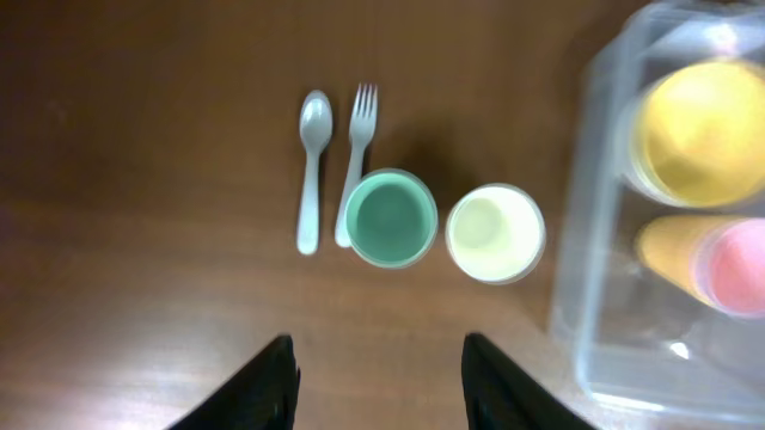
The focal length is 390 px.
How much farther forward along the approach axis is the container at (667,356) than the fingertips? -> 23.0 cm.
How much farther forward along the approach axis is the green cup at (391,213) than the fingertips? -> 24.0 cm.
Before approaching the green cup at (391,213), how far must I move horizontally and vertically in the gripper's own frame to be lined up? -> 0.7 cm to the right; 7.7 cm down.
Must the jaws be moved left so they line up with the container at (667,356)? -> No.
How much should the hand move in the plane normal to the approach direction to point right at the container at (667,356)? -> 30.1 cm to the right; 24.1 cm down.
